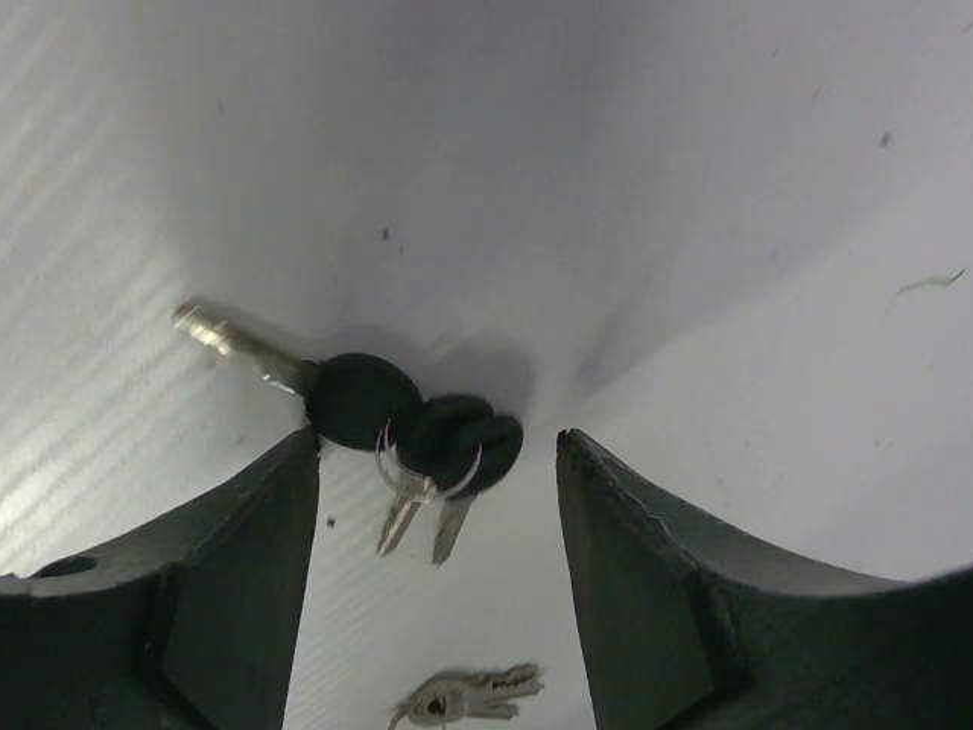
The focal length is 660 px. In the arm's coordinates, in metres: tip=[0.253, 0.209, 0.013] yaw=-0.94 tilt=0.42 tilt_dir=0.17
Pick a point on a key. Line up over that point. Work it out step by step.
Key: pixel (354, 388)
Spot straight below the gripper: (436, 441)
Offset right in the picture ~ -0.017 m
Offset up in the picture ~ 0.014 m
Picture right, in the arm's axes = (cos(yaw), sin(yaw)) = (cos(-0.94), sin(-0.94)) = (0.590, -0.808)
Picture up, in the arm's axes = (-sin(yaw), cos(yaw)) = (0.808, 0.590)
Move = offset right * picture right + offset up * picture up = -0.017 * (0.590, -0.808) + 0.014 * (0.808, 0.590) = (0.001, 0.022) m
Goal = tip + move = (0.253, 0.209) + (0.001, 0.022) = (0.254, 0.231) m
Distance to move = sqrt(0.001**2 + 0.022**2) = 0.022 m
Already lined up (within 0.02 m)? 0.022 >= 0.02, so no
